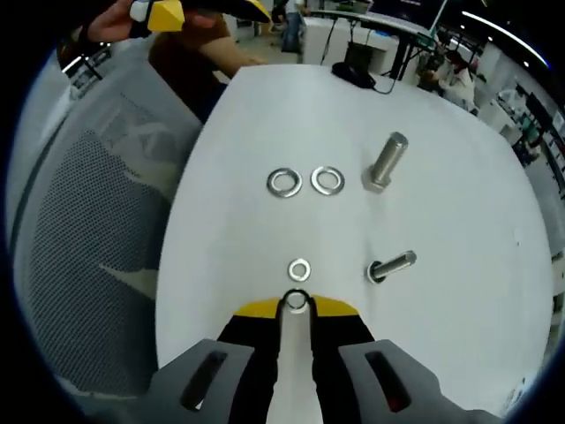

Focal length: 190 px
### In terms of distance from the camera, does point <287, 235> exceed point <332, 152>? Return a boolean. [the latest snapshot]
false

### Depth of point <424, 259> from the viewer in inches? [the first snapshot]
6 inches

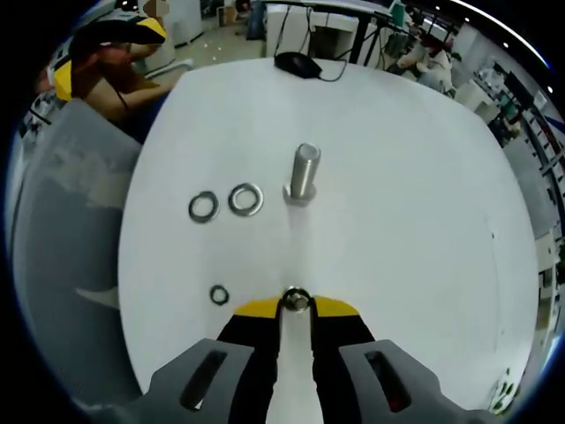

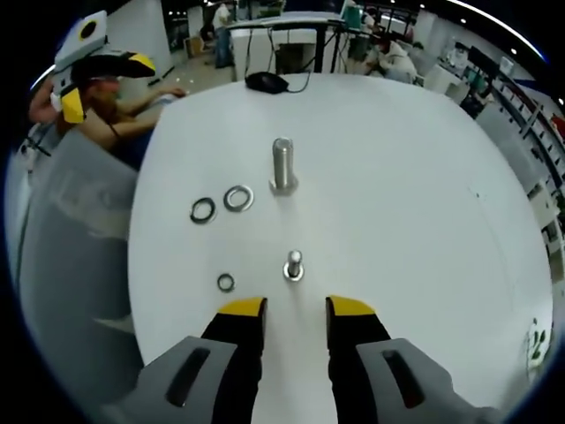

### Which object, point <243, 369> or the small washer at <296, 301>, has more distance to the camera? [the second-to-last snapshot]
the small washer at <296, 301>

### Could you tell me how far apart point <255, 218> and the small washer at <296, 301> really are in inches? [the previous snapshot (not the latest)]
4 inches

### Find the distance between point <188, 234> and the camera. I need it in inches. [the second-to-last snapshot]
7 inches

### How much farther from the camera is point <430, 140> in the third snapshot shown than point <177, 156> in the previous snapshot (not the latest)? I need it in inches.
3 inches

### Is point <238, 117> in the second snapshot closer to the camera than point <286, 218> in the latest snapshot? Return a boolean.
false

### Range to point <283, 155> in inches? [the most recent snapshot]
7 inches

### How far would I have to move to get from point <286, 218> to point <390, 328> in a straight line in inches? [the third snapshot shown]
6 inches

